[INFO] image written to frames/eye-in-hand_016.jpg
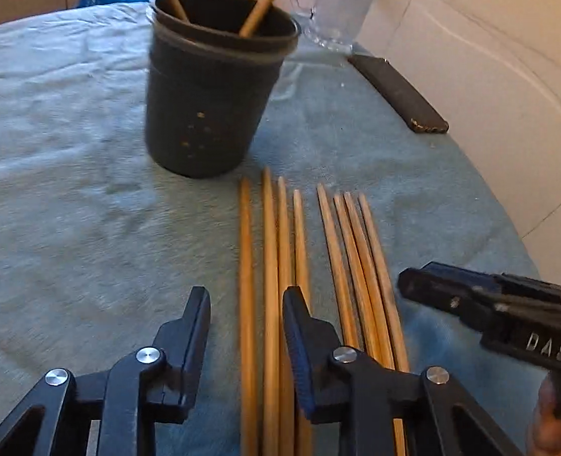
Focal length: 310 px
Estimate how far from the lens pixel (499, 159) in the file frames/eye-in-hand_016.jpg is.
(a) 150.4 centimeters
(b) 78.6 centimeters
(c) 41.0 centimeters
c
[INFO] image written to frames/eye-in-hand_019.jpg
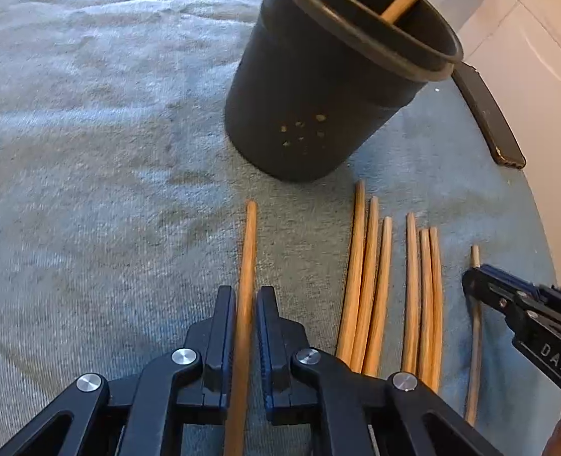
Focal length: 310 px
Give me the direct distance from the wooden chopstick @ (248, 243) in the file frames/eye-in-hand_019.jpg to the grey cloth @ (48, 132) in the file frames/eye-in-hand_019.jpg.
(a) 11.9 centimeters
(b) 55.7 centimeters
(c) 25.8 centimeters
a
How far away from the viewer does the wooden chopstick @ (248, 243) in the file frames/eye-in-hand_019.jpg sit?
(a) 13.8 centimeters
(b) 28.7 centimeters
a
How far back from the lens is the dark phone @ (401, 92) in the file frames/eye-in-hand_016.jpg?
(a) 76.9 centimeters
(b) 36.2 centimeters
b
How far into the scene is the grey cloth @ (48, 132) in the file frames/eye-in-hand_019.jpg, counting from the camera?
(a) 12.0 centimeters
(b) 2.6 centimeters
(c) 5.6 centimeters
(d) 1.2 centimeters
a
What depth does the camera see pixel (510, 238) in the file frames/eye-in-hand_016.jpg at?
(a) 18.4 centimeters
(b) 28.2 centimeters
b
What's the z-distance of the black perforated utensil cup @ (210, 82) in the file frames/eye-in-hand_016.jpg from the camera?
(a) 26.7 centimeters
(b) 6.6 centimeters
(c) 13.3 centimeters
c
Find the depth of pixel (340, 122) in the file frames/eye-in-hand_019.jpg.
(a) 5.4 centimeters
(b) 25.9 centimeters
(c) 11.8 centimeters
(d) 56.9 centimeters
c
